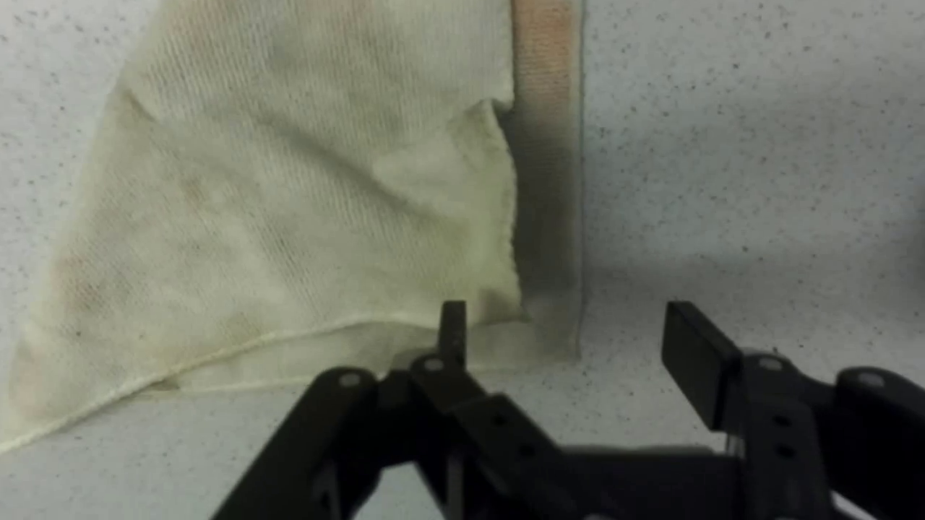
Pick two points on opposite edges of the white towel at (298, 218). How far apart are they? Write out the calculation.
True span ≈ 17.8 cm
Edge pixels: (61, 226), (516, 211)
Span in pixels = sqrt((516 - 61)^2 + (226 - 211)^2) = 455 px
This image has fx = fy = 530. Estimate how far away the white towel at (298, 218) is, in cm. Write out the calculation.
Depth = focal length * true span / span in pixels = 530 * 17.8 / 455 = 20.7 cm
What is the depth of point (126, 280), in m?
0.22
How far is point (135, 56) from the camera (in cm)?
18.3
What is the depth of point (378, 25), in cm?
18.4
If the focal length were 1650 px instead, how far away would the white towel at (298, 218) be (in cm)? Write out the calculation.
Depth = focal length * true span / span in pixels = 1650 * 17.8 / 455 = 64.5 cm
